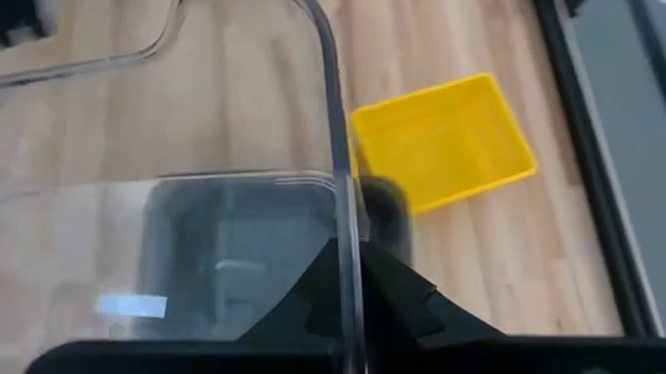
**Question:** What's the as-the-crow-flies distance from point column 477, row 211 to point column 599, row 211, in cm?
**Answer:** That's roughly 13.0 cm.

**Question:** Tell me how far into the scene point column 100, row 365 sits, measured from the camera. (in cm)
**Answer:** 3.4 cm.

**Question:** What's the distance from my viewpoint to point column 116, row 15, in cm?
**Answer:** 48.8 cm or so.

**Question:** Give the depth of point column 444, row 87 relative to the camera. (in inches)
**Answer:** Looks like 16.4 in.

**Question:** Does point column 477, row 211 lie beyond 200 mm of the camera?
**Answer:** Yep.

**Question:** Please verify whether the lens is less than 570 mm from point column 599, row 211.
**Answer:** Yep.

